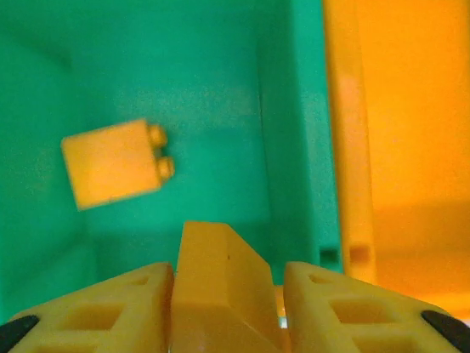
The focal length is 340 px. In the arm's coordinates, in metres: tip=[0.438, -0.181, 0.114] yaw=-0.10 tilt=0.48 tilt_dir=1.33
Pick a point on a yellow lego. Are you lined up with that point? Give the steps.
Yellow lego: pixel (223, 287)
Going straight down, the gripper lands at: (228, 279)
Gap right in the image ≈ -0.003 m
Gap up in the image ≈ 0.005 m, ignoring height (the point only appears below the landing spot because of the viewpoint)
Image right, in the arm's axes = (cos(yaw), sin(yaw)) = (cos(-0.10), sin(-0.10)) = (0.995, -0.100)
Image up, in the arm's axes = (-sin(yaw), cos(yaw)) = (0.100, 0.995)
Move = gap right × image right + gap up × image up = -0.003 × (0.995, -0.100) + 0.005 × (0.100, 0.995) = (-0.002, 0.005) m
New position = tip + move = (0.438, -0.181) + (-0.002, 0.005) = (0.436, -0.176) m
Length of the move = √((-0.002)² + 0.005²) = 0.005 m
Lined up (within 0.02 m)? 0.005 < 0.02, so yes
